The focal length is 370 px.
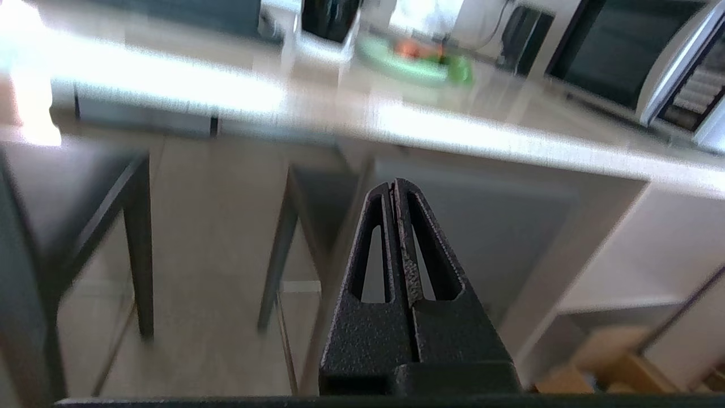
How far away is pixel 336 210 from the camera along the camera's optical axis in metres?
0.776

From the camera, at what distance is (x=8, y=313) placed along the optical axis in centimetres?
35.7

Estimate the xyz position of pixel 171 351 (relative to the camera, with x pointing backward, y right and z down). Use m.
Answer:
(-1.027, -0.554, 0.414)

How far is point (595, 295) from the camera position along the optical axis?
97.1 centimetres

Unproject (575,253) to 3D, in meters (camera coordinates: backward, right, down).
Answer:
(-0.836, 0.481, 0.110)

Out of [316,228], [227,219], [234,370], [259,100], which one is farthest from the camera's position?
[227,219]

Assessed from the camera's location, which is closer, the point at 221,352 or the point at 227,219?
the point at 221,352

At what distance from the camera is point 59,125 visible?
1.858 m

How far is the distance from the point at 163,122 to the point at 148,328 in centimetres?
140.8

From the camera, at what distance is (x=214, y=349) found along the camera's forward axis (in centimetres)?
106.6

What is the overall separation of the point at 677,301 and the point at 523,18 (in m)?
1.096

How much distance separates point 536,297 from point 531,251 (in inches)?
14.59

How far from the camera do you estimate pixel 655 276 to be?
1.176 meters

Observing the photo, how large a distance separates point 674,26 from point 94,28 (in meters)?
1.121

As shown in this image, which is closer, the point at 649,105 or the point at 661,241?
the point at 649,105

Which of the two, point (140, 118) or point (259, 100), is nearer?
point (259, 100)

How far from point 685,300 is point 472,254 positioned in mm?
1021

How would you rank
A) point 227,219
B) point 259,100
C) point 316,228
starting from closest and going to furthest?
point 259,100, point 316,228, point 227,219

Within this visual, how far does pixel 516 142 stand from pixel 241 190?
153.8cm

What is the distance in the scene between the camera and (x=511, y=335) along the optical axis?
981 mm

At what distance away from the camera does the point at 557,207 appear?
578mm

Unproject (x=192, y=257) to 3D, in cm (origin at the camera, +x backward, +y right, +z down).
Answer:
(-135.4, -64.7, 19.5)

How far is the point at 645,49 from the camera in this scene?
0.897m
